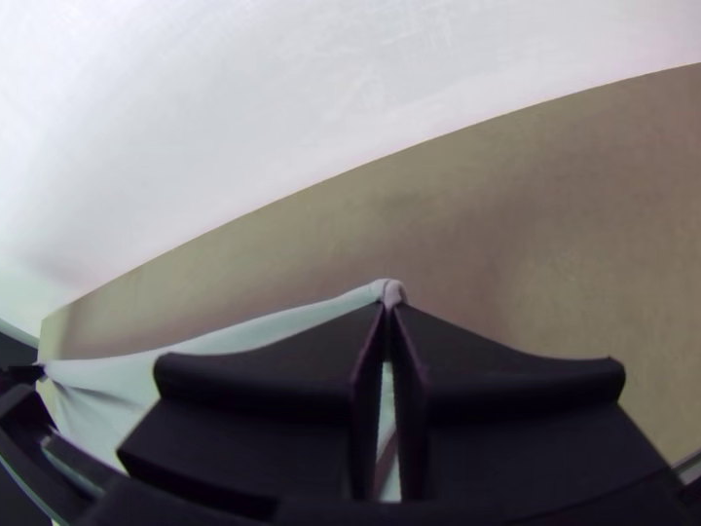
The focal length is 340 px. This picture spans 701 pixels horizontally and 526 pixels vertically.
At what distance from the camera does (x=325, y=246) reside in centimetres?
20.3

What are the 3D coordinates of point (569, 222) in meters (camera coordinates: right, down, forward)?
(0.107, -0.018, 0.139)

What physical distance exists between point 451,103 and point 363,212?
9.8cm

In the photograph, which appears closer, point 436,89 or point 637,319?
point 637,319

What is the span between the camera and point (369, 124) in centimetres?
21.8

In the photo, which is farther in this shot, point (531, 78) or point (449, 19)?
point (531, 78)

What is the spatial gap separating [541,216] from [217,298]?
21.6 centimetres

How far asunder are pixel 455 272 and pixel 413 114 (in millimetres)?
119

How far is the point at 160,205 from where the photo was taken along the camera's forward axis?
0.893ft

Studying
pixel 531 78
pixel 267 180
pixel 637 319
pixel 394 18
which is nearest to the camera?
pixel 637 319

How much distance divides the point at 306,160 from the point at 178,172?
109mm

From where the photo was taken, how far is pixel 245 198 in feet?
0.86

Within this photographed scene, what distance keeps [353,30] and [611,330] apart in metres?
0.21

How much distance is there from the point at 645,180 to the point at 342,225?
0.593 ft

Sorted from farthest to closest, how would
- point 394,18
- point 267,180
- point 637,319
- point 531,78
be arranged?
point 267,180
point 531,78
point 394,18
point 637,319

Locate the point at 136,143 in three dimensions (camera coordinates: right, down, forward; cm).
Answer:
(-17.0, -8.5, 21.1)

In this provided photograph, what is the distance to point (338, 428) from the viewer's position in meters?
0.04

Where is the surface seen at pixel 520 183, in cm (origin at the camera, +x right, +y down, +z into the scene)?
(9.0, -4.1, 15.9)

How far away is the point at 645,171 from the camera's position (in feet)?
0.40

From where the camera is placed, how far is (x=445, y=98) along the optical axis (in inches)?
7.83

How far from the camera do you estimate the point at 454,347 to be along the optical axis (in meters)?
0.06

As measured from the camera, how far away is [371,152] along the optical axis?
21.9 cm

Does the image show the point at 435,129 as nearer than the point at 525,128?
No
